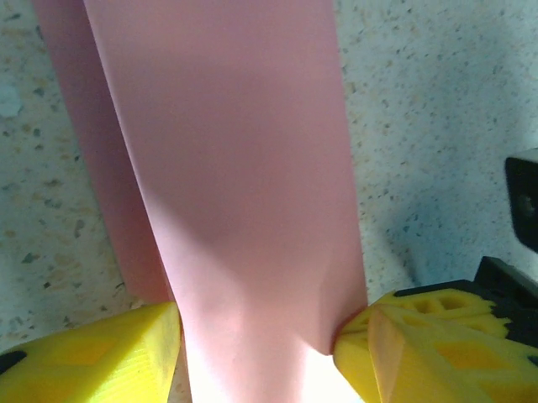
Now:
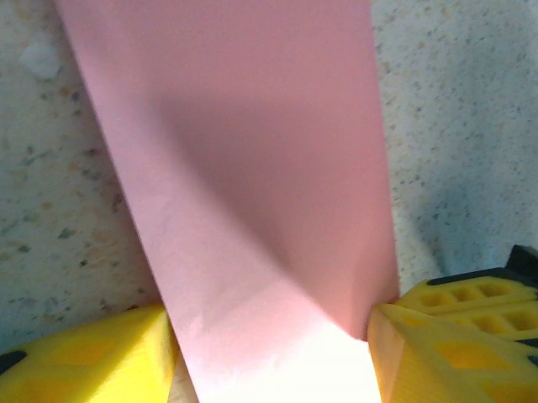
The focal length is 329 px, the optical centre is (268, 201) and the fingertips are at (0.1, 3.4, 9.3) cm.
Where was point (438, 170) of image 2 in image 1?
[408, 183]
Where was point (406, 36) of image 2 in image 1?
[373, 56]
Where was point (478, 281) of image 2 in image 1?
[440, 294]
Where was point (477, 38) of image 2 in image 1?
[450, 53]
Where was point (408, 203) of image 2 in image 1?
[376, 217]
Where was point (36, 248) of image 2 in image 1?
[2, 272]
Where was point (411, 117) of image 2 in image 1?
[379, 133]
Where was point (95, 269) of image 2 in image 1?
[58, 290]
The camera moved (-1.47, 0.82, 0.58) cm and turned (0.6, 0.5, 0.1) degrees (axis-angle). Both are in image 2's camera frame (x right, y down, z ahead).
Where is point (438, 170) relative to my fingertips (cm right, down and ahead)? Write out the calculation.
Same point in image 1: (408, 183)
Lens distortion: small
Corrected for the turn = (408, 183) rotated by (-0.6, -0.5, -0.1) degrees = (405, 186)
Disparity in x = 405 - 438 = -33 px
Pixels from centre = 405 - 268 = 137 px
Depth = (focal length · move right - pixels from centre · move ahead) / disparity = (329 · (-1.47) - 137 · 0.58) / (-33) = (-483.63 - 79.46) / (-33) = -563.09 / (-33) = 17.1 cm
Right of the camera = (x - centre x) · depth / focal length = (438 - 268) · 17.1 / 329 = 8.8 cm
Down from the camera = (y - centre y) · depth / focal length = (170 - 201) · 17.1 / 329 = -1.6 cm
Offset = (right, down, depth) - fingertips = (8.8, -1.6, 17.1) - (0.1, 3.4, 9.3) = (8.7, -5.0, 7.8) cm
Between the fingers? no
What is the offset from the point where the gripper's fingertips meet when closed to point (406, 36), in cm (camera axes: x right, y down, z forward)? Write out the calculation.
Same point in image 1: (373, 56)
Lens distortion: small
Corrected for the turn = (373, 56) rotated by (-0.6, -0.5, -0.1) degrees = (369, 60)
Disparity in x = 369 - 406 = -37 px
Pixels from centre = 369 - 268 = 101 px
Depth = (focal length · move right - pixels from centre · move ahead) / disparity = (329 · (-1.47) - 101 · 0.58) / (-37) = (-483.63 - 58.58) / (-37) = -542.21 / (-37) = 14.7 cm
Right of the camera = (x - centre x) · depth / focal length = (406 - 268) · 14.7 / 329 = 6.2 cm
Down from the camera = (y - centre y) · depth / focal length = (36 - 201) · 14.7 / 329 = -7.4 cm
Offset = (right, down, depth) - fingertips = (6.2, -7.4, 14.7) - (0.1, 3.4, 9.3) = (6.1, -10.8, 5.4) cm
Between the fingers? no
